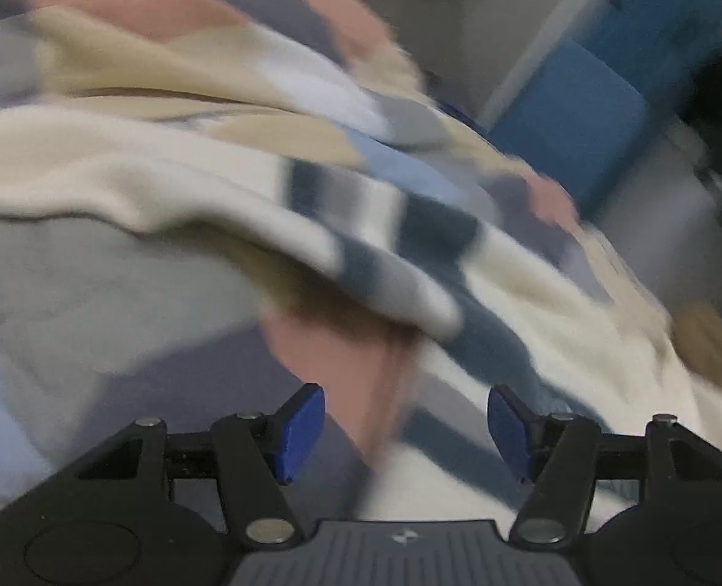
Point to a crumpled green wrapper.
crumpled green wrapper not visible
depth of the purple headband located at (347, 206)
can't see any purple headband
Answer this for the image: pixel (325, 283) closer to the camera than pixel (393, 216)? (yes/no)
yes
Measure how much further back pixel (261, 233) is relative to the patchwork quilt located at (162, 343).
5.4 centimeters
Where along the depth axis is pixel (116, 190), counting from the camera?
24.4 centimeters
